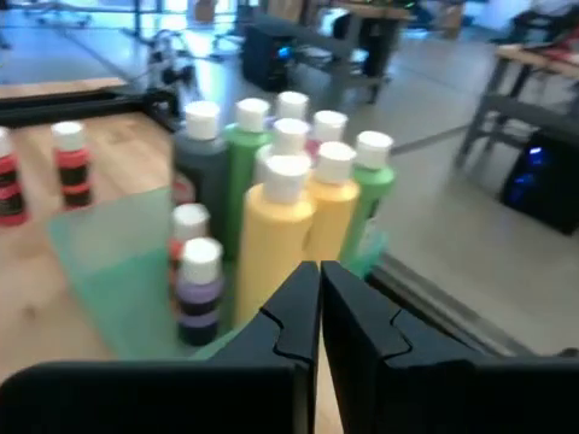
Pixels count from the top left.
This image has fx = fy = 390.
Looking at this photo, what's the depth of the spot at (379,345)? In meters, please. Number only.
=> 0.063
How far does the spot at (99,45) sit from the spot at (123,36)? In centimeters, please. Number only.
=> 47.6
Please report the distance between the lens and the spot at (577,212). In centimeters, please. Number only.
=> 225.3
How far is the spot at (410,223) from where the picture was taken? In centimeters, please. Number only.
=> 217.7
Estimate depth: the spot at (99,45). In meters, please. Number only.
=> 3.733
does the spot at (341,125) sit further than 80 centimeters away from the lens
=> no
